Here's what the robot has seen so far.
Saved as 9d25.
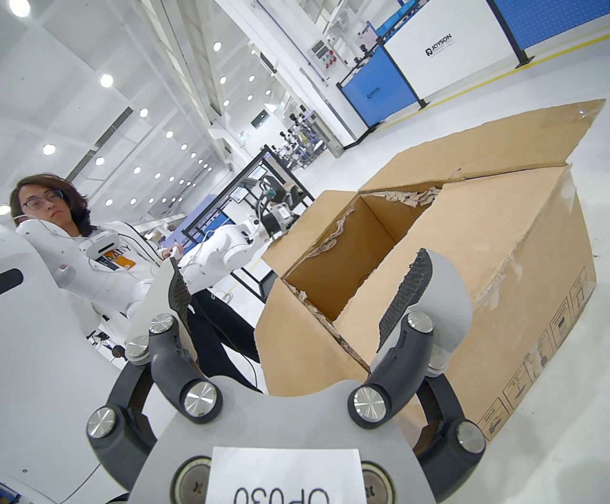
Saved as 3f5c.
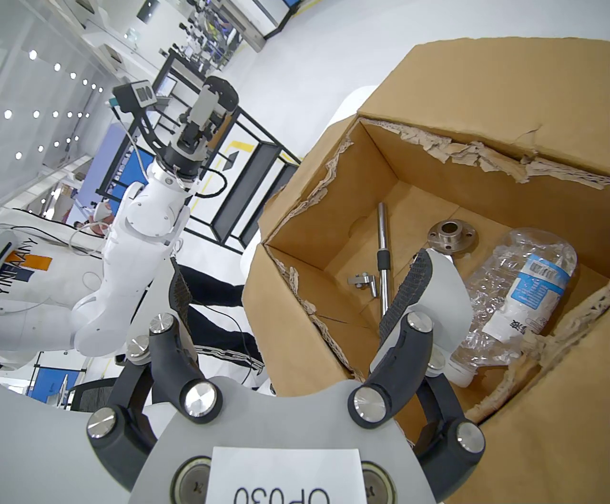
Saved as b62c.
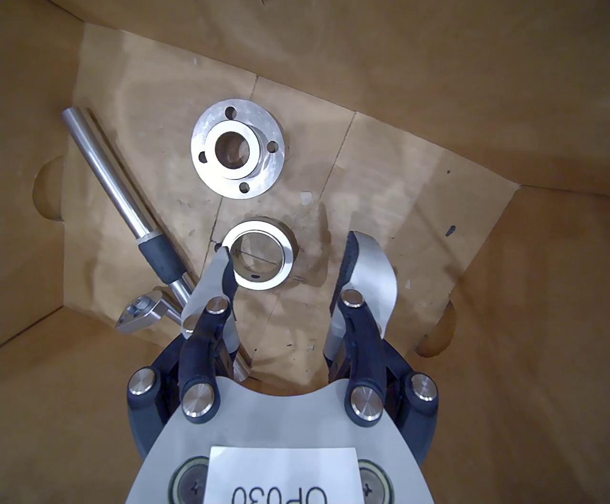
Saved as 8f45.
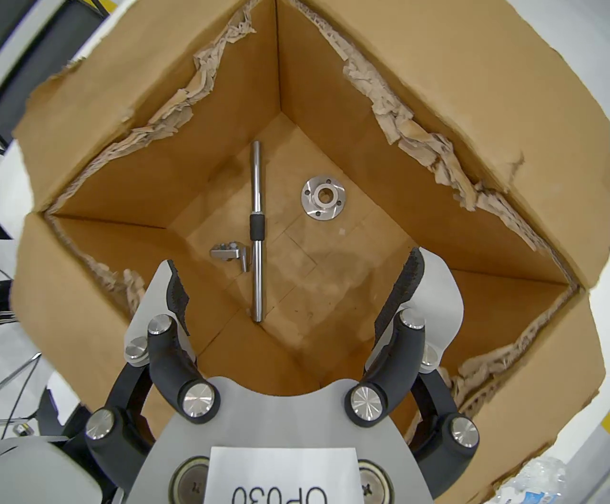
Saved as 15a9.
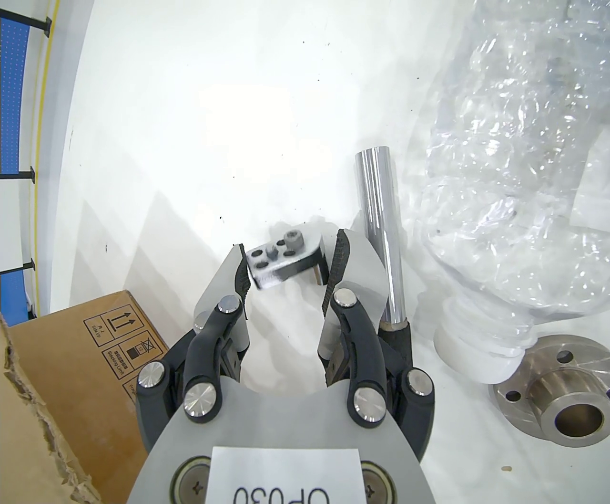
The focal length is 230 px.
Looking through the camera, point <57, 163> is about 1.73 metres away.
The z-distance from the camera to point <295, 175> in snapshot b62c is 0.48 metres.
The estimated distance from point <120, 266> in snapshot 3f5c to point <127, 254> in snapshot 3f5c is 0.03 metres.
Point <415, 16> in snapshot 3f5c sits 1.44 metres from the camera.
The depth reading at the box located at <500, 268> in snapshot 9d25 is 0.16 metres.
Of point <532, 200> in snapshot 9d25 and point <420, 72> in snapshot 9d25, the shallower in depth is point <532, 200> in snapshot 9d25.
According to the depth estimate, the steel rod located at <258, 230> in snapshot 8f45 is 0.29 metres from the camera.
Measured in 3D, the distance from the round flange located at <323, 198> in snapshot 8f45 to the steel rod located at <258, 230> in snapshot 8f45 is 0.09 metres.
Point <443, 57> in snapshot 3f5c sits 0.24 metres from the camera.
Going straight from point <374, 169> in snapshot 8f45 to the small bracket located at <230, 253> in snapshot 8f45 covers 0.19 metres.
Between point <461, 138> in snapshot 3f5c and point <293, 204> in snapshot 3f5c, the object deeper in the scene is point <293, 204> in snapshot 3f5c.
